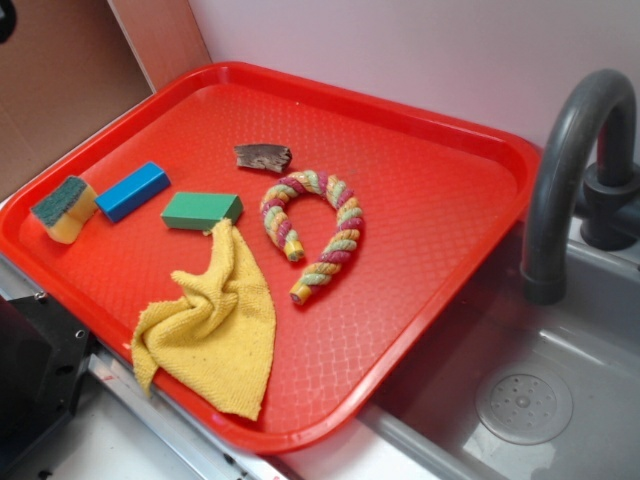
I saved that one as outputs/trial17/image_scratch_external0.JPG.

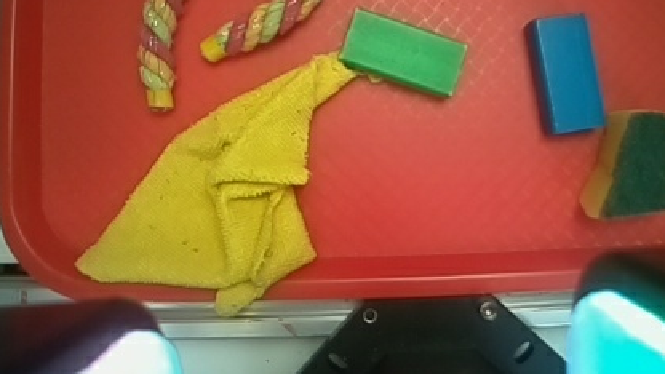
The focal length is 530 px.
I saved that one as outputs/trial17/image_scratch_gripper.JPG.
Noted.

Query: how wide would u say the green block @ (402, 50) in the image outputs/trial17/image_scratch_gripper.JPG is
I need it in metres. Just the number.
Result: 0.028
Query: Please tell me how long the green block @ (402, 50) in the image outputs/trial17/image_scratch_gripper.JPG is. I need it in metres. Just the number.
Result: 0.058
